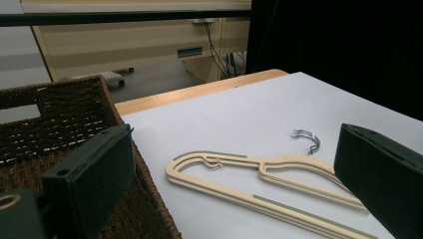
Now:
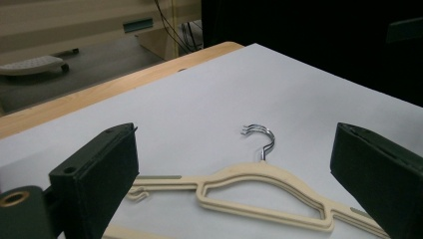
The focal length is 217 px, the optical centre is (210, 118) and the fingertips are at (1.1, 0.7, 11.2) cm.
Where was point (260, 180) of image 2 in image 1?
[309, 169]
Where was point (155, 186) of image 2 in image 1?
[227, 161]
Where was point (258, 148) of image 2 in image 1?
[305, 148]
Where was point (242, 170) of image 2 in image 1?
[295, 159]
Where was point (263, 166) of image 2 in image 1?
[312, 158]
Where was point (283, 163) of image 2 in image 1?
[328, 161]
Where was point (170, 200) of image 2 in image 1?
[238, 172]
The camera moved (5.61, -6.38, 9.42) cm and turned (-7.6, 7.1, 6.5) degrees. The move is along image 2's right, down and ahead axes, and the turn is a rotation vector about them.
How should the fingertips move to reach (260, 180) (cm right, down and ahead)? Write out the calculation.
In image 1: (309, 169)
Lens distortion: small
Without the rotation = (309, 169) rotated by (7.6, -7.1, -6.5) degrees = (280, 129)
Parallax in y = 129 - 180 = -51 px
Pixels from centre = 129 - 118 = 11 px
Depth = (focal length × move down - pixels from centre × move ahead) / parallax = (217 × (-6.38) - 11 × 9.42) / (-51) = (-1384.46 - 103.62) / (-51) = -1488.08 / (-51) = 29.2 cm
Right of the camera = (x - centre x) × depth / focal length = (260 - 210) × 29.2 / 217 = 6.7 cm
Down from the camera = (y - centre y) × depth / focal length = (180 - 118) × 29.2 / 217 = 8.3 cm
From the fingertips = (right, down, depth) - fingertips = (6.7, 8.3, 29.2) - (1.1, 0.7, 11.2) = (5.6, 7.6, 18.0) cm
Between the fingers? no
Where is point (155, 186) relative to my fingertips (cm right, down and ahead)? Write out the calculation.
In image 1: (227, 161)
Lens distortion: small
Without the rotation = (227, 161) rotated by (7.6, -7.1, -6.5) degrees = (203, 131)
Parallax in y = 131 - 186 = -55 px
Pixels from centre = 131 - 118 = 13 px
Depth = (focal length × move down - pixels from centre × move ahead) / parallax = (217 × (-6.38) - 13 × 9.42) / (-55) = (-1384.46 - 122.46) / (-55) = -1506.92 / (-55) = 27.4 cm
Right of the camera = (x - centre x) × depth / focal length = (155 - 210) × 27.4 / 217 = -6.9 cm
Down from the camera = (y - centre y) × depth / focal length = (186 - 118) × 27.4 / 217 = 8.6 cm
From the fingertips = (right, down, depth) - fingertips = (-6.9, 8.6, 27.4) - (1.1, 0.7, 11.2) = (-8.0, 7.9, 16.2) cm
Between the fingers? no
